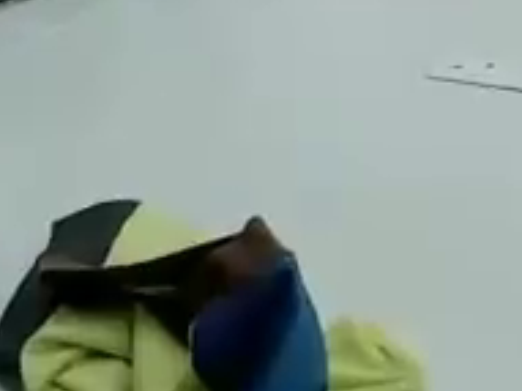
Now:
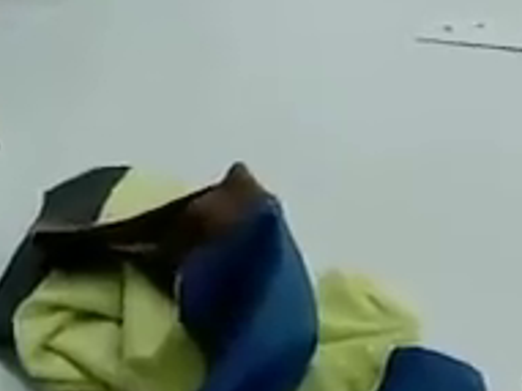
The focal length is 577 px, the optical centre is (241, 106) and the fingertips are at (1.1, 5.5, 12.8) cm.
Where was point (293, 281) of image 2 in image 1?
[307, 335]
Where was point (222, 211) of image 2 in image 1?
[241, 264]
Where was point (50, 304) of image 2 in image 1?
[58, 341]
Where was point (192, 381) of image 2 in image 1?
out of view
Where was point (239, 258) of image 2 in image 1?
[256, 311]
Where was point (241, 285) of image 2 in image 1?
[259, 339]
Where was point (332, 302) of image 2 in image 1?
[342, 351]
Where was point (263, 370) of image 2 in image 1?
out of view
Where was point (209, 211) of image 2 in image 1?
[227, 263]
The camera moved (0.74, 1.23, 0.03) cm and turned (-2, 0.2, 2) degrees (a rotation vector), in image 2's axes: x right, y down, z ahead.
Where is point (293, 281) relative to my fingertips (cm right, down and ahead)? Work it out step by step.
In image 1: (307, 335)
Lens distortion: too large to triangulate
Depth by eye: about 18.9 cm
Right of the camera: about 1.8 cm
Down from the camera: about 5.9 cm
Offset = (right, down, depth) - fingertips = (1.8, 5.9, 18.9) - (1.1, 5.5, 12.8) = (0.7, 0.4, 6.1) cm
Would the fingertips close on that exact spot? no
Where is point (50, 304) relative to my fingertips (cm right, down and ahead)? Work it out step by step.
In image 1: (58, 341)
Lens distortion: too large to triangulate
Depth by eye: about 26.2 cm
Right of the camera: about -9.4 cm
Down from the camera: about 9.8 cm
Offset = (right, down, depth) - fingertips = (-9.4, 9.8, 26.2) - (1.1, 5.5, 12.8) = (-10.5, 4.3, 13.4) cm
Would the fingertips close on that exact spot? no
